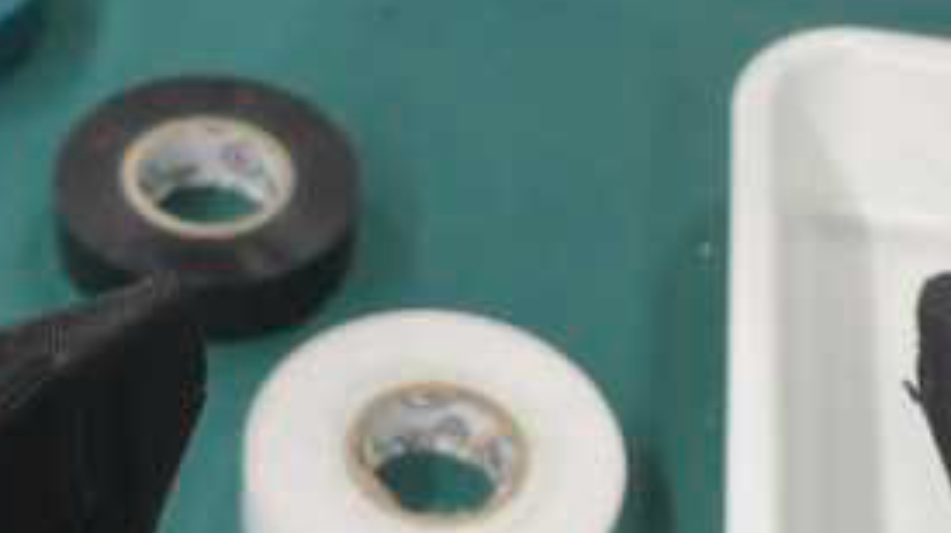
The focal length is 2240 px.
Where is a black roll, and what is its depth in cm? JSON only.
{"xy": [264, 257], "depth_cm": 47.2}
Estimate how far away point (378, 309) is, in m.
0.494
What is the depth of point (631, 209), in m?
0.528
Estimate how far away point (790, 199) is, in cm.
51.0
